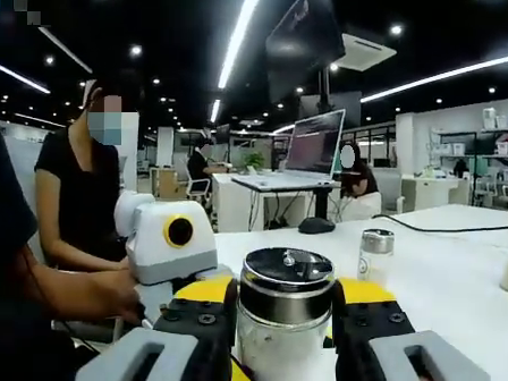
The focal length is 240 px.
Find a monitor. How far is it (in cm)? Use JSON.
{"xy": [315, 135], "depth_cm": 87.2}
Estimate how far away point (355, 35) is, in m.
2.521
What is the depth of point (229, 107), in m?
5.735
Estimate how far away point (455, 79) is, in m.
3.839
